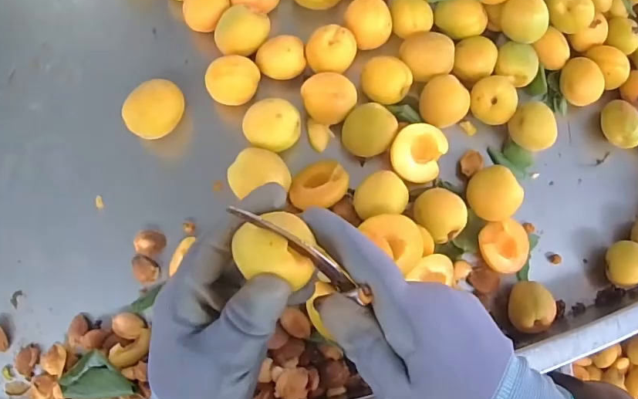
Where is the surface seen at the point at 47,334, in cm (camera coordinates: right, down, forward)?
(-24.1, 11.4, 35.6)

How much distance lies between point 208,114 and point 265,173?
0.10 meters

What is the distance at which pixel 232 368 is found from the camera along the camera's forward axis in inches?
8.87

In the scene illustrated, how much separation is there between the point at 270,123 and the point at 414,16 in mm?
162

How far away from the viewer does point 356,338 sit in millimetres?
214

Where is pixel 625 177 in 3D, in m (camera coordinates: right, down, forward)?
(0.315, -0.026, 0.417)

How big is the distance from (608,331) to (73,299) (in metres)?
0.45

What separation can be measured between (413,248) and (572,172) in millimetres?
199

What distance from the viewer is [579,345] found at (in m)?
0.33

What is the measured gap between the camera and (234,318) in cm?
22.8

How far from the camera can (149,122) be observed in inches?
14.41

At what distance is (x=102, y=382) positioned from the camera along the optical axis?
326 mm

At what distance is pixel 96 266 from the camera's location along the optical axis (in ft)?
1.23

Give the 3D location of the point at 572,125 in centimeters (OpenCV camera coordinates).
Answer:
(25.1, -7.6, 42.3)

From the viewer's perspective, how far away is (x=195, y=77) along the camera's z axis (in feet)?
1.36

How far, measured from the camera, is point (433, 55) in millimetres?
391
